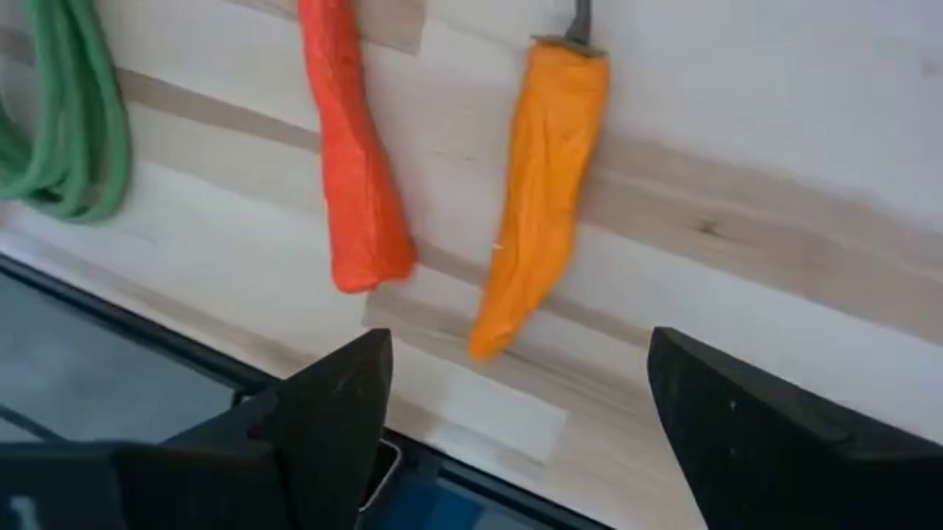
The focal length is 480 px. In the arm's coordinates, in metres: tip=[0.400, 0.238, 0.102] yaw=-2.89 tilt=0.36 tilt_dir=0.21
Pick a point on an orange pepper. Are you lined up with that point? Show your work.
Orange pepper: pixel (538, 186)
Where the gripper would land: (590, 234)
Error right in the image ≈ -0.017 m
Error up in the image ≈ 0.024 m
Image right, in the arm's axes = (cos(yaw), sin(yaw)) = (cos(-2.89), sin(-2.89)) = (-0.969, -0.249)
Image up, in the arm's axes = (-sin(yaw), cos(yaw)) = (0.249, -0.969)
Move = error right × image right + error up × image up = -0.017 × (-0.969, -0.249) + 0.024 × (0.249, -0.969) = (0.022, -0.019) m
Target = tip + move = (0.400, 0.238) + (0.022, -0.019) = (0.422, 0.219) m
Length of the move = √(0.022² + (-0.019)²) = 0.029 m
Lined up (within 0.02 m)? 0.029 ≥ 0.02, so no
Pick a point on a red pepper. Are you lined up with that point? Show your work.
Red pepper: pixel (351, 147)
Where the gripper would land: (590, 234)
Error right in the image ≈ -0.099 m
Error up in the image ≈ 0.034 m
Image right, in the arm's axes = (cos(yaw), sin(yaw)) = (cos(-2.89), sin(-2.89)) = (-0.969, -0.249)
Image up, in the arm's axes = (-sin(yaw), cos(yaw)) = (0.249, -0.969)
Move = error right × image right + error up × image up = -0.099 × (-0.969, -0.249) + 0.034 × (0.249, -0.969) = (0.104, -0.008) m
Target = tip + move = (0.400, 0.238) + (0.104, -0.008) = (0.504, 0.230) m
Length of the move = √(0.104² + (-0.008)²) = 0.104 m
Lined up (within 0.02 m)? 0.104 ≥ 0.02, so no
